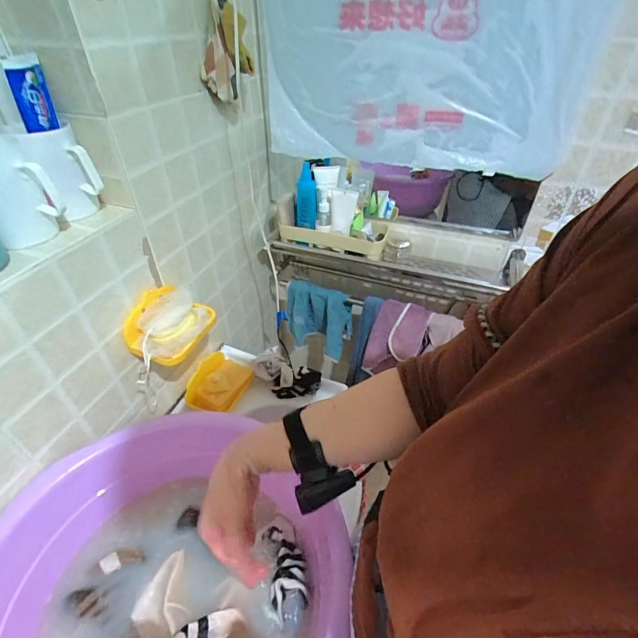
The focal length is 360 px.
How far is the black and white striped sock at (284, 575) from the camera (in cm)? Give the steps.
Opposite edges: (281, 527), (293, 622)
Actual size ≈ 12.9 cm
Apparent size = √((293 - 281)² + (622 - 527)²) = 96 px
Distance from the camera = focal length × actual size / apparent size = 360 × 12.9 / 96 = 48.4 cm
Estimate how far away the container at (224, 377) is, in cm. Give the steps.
Opposite edges: (223, 353), (190, 408)
Actual size ≈ 13.7 cm
Apparent size = √((223 - 190)² + (408 - 353)²) = 64 px
Distance from the camera = focal length × actual size / apparent size = 360 × 13.7 / 64 = 77.1 cm
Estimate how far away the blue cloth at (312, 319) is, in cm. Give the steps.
Opposite edges: (333, 289), (333, 362)
Actual size ≈ 19.5 cm
Apparent size = 362 - 289 = 73 px
Distance from the camera = focal length × actual size / apparent size = 360 × 19.5 / 73 = 96.2 cm
